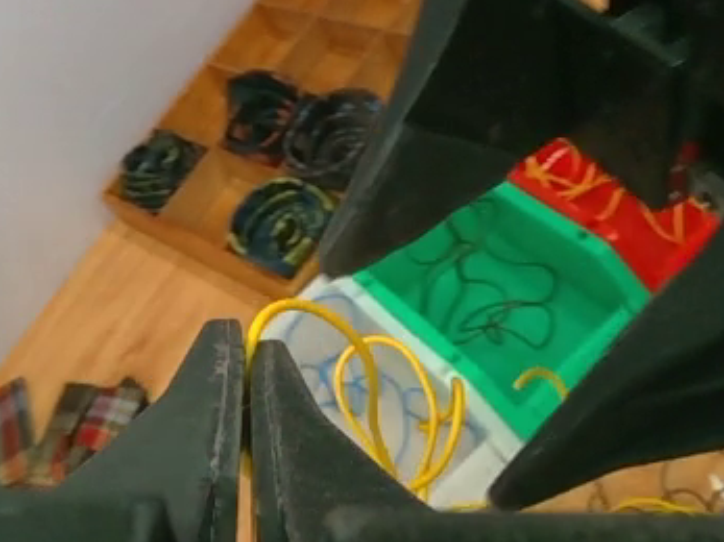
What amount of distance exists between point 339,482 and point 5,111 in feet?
2.441

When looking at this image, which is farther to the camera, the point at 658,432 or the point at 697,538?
the point at 658,432

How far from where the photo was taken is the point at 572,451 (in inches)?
7.36

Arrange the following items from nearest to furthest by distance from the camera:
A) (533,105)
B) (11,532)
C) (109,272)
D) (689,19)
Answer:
(11,532) < (689,19) < (533,105) < (109,272)

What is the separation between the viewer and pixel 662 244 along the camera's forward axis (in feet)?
2.117

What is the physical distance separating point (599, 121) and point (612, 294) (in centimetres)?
37.8

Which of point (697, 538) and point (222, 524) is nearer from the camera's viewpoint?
point (697, 538)

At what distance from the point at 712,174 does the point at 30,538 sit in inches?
8.22

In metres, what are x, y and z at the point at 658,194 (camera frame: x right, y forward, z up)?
(0.072, 0.231, 0.019)

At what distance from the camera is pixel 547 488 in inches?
7.67

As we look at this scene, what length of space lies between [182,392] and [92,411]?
2.174ft

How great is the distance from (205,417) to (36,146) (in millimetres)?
743

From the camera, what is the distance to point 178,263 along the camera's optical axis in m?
0.809

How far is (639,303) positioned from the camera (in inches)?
22.94

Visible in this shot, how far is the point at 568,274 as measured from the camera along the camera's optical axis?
2.076ft

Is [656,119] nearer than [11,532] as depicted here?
No

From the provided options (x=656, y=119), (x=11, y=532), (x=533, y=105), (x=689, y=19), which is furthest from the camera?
(x=533, y=105)

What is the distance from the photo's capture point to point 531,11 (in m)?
0.217

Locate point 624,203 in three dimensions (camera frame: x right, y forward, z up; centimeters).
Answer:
(18.5, 67.2, 4.9)

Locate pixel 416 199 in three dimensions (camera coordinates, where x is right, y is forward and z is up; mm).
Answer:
(13, 236, 19)

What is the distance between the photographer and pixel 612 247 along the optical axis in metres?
0.584

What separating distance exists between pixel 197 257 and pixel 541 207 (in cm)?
31.4

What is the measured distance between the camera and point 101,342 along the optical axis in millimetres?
792
